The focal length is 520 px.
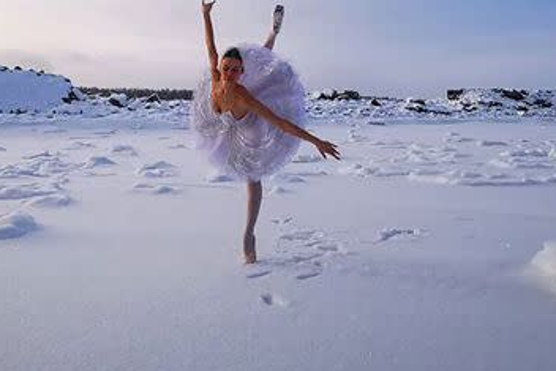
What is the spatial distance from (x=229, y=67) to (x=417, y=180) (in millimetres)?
2863

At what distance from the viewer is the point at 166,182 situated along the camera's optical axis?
4674mm

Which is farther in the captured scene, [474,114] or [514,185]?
[474,114]

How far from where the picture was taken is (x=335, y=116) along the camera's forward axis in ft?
49.2

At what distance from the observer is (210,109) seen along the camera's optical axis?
2686mm

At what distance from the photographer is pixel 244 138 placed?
8.49ft

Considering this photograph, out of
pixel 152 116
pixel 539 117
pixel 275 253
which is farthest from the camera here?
pixel 539 117

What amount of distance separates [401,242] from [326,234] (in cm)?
40

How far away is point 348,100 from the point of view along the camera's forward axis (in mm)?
21428

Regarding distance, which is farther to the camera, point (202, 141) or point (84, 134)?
point (84, 134)

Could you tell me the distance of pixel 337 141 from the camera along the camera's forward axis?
30.7 ft

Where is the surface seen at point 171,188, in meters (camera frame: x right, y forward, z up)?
(-0.90, 4.31, -0.03)

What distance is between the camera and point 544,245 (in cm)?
238

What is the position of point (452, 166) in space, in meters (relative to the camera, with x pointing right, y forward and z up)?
(1.90, 5.89, 0.20)

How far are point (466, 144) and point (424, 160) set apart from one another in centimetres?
247

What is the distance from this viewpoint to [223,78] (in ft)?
8.03

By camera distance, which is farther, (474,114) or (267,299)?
(474,114)

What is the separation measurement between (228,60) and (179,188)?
7.08 feet

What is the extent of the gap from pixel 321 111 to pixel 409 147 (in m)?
8.62

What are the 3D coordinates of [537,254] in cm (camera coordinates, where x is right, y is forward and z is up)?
(107, 224, -29)

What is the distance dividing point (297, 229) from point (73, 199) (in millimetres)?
1774

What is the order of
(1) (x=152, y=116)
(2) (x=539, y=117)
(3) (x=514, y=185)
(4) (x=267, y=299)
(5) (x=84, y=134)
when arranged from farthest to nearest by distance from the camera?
(2) (x=539, y=117)
(1) (x=152, y=116)
(5) (x=84, y=134)
(3) (x=514, y=185)
(4) (x=267, y=299)

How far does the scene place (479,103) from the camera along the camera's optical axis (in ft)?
65.2
